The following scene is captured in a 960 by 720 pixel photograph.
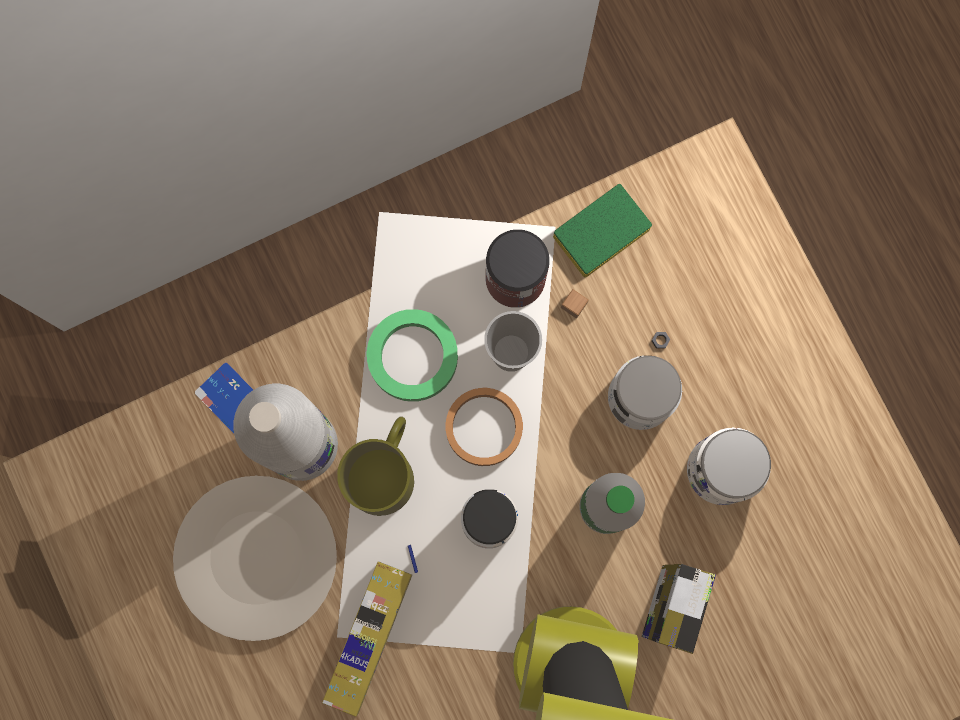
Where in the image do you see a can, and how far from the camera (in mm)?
(516, 268), 1668 mm

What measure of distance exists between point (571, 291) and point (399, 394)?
24.4cm

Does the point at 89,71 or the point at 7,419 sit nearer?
the point at 89,71

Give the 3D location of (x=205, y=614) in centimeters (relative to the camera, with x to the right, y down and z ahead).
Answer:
(-32.5, 30.1, 170.3)

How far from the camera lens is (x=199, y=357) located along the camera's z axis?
2536 mm

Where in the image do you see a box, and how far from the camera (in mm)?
[678,606], 1560 mm

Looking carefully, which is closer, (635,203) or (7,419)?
(635,203)

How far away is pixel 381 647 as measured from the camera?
65.94 inches

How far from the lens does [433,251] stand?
5.850 ft

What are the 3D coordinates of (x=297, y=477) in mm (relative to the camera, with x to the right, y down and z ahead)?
(-213, 137, 1683)

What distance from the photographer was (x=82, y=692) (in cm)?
162.6

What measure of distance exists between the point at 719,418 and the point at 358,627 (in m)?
0.502

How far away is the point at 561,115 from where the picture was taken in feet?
8.540

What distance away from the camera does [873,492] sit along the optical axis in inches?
68.53

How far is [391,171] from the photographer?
2.546 meters

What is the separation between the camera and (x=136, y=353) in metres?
2.537

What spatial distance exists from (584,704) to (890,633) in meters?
0.676

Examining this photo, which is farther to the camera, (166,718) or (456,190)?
(456,190)

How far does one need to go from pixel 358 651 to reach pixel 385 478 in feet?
0.682
